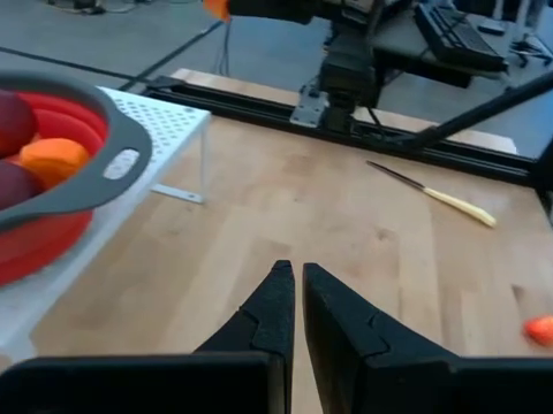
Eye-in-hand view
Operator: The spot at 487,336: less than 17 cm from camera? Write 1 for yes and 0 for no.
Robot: 0
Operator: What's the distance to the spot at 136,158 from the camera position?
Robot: It's 23.1 cm away.
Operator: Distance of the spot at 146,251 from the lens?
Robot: The spot at 146,251 sits about 44.5 cm away.
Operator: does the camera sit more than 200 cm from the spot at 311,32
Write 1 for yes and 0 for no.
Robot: 1
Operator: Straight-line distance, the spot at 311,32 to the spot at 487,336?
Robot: Close to 401.5 cm.
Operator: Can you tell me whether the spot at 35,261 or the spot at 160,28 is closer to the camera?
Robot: It looks like the spot at 35,261 is nearer.
